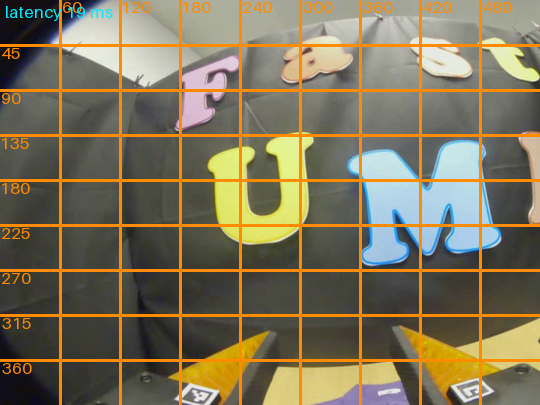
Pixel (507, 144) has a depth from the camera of 461 millimeters.
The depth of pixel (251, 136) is 802 millimeters.
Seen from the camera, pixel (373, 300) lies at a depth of 584 millimeters.
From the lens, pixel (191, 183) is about 881 millimeters away.
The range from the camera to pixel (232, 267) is 765 millimeters.
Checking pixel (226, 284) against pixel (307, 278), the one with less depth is pixel (307, 278).
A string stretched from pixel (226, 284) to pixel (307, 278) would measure 287 millimeters.
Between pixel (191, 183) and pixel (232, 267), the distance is 377 millimeters.
